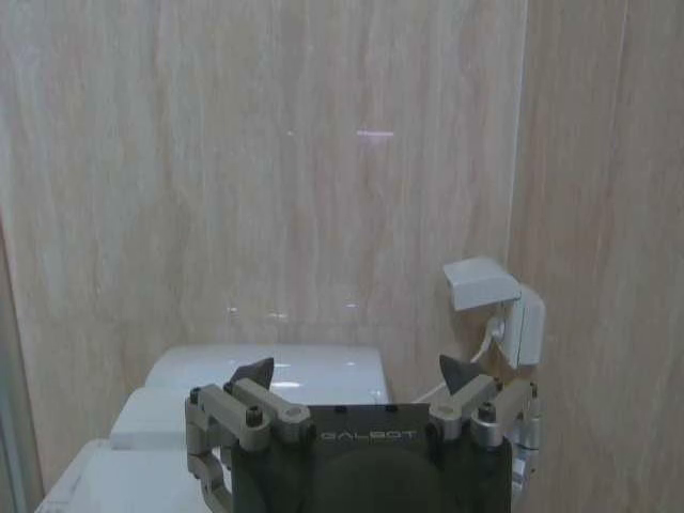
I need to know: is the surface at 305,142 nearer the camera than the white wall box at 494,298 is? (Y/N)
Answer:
N.
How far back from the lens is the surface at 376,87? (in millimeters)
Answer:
Close to 652 mm.
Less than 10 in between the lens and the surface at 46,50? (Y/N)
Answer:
N.
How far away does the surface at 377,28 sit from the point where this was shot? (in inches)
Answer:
25.0 in, roughly.
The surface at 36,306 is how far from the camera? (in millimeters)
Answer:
About 724 mm from the camera.
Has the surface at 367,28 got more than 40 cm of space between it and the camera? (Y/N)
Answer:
Y.
